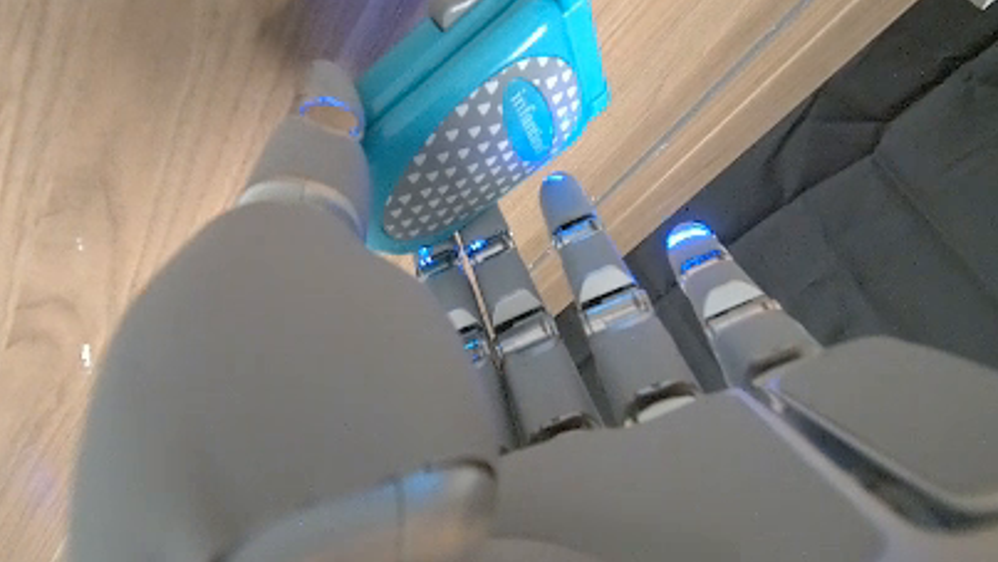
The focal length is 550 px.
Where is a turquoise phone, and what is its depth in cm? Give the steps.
Position in the image: (479, 77)
Endpoints: (407, 36), (543, 166)
Size in pixels = √((543 − 407)² + (166 − 36)²) = 188 px
Real size ≈ 4.3 cm
Distance from the camera = focal length × real size / size in pixels = 550 × 4.3 / 188 = 12.6 cm
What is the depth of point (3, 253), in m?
0.186
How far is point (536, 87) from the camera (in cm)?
12.4
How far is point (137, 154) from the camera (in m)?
0.183
